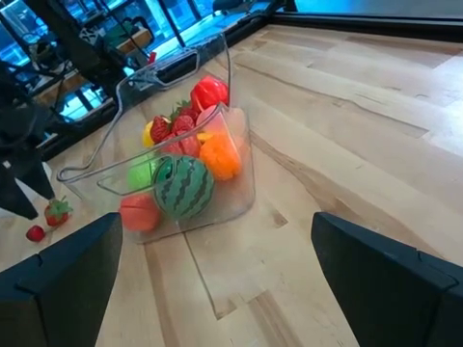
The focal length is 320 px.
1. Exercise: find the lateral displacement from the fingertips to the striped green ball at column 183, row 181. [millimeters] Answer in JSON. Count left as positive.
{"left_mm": 23}
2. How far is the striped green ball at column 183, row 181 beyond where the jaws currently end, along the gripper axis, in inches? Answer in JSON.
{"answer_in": 6.7}
